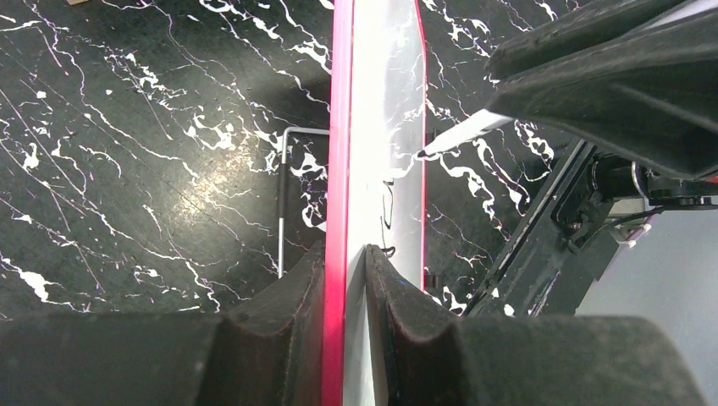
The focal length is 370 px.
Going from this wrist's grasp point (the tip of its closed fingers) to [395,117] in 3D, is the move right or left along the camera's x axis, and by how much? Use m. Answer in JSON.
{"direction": "right", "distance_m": 0.026}

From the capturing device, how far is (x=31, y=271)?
0.29m

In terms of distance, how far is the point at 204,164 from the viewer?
33.5cm

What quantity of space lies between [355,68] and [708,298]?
71.9 cm

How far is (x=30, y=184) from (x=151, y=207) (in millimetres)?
91

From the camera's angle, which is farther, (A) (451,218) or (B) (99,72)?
(A) (451,218)

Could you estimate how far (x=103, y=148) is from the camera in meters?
0.31

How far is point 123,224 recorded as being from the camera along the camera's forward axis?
0.31 m

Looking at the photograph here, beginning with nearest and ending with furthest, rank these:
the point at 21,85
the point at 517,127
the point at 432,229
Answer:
the point at 21,85 < the point at 432,229 < the point at 517,127

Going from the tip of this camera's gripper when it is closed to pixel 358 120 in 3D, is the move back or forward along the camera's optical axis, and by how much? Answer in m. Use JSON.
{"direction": "back", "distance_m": 0.023}

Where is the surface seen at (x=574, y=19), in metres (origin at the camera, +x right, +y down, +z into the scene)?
(0.072, -0.061, 0.117)

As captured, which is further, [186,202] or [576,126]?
[186,202]

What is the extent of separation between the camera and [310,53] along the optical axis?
37.2 centimetres

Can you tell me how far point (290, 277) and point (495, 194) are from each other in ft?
1.27

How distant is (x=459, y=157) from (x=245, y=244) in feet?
0.84

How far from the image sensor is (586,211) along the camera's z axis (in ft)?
1.55

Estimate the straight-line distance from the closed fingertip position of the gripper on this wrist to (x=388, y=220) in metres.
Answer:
0.05

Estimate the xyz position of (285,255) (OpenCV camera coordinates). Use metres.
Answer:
(-0.064, 0.047, 0.354)

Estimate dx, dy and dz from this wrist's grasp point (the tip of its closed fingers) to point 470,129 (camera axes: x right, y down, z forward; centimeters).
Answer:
(5.1, -5.0, 0.2)

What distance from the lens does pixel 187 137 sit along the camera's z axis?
13.05 inches

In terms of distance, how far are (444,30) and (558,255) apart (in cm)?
31.3

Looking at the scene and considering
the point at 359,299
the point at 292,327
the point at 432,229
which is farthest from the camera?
the point at 432,229

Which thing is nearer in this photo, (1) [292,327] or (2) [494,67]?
(1) [292,327]

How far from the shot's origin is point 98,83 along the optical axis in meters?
0.31

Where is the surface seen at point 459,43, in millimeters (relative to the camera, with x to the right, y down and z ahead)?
(127, -194, 431)

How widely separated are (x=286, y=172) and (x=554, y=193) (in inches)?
13.32

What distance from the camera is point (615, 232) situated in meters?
0.50
